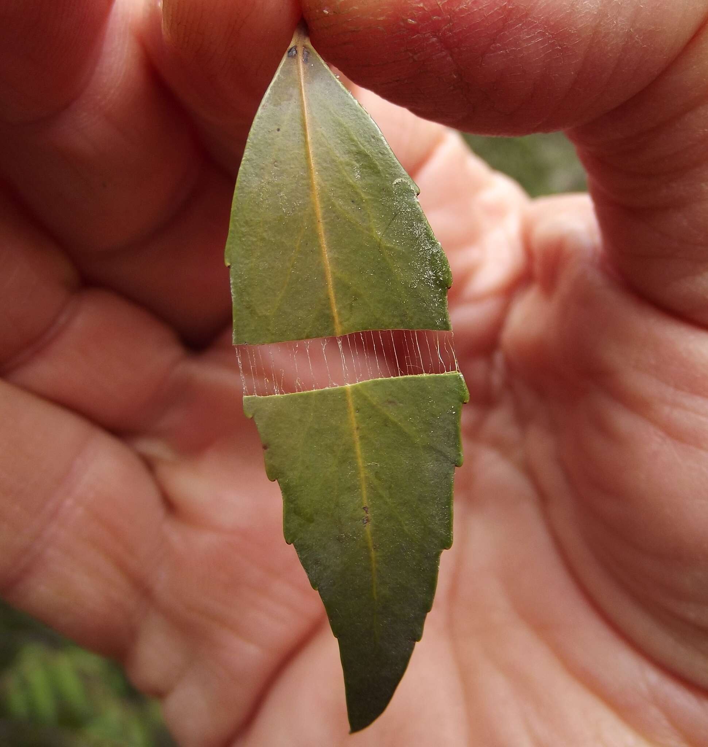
Using depth, how far is the lower leaf half at (369, 512) from the upper leaf half at (327, 220)?
Roughly 3.3 centimetres

Edge to edge, how wide is the upper leaf half at (327, 220)?
Roughly 2.2 centimetres

What does the lower leaf half at (369, 512) measure lengthwise?
Roughly 3.7 centimetres

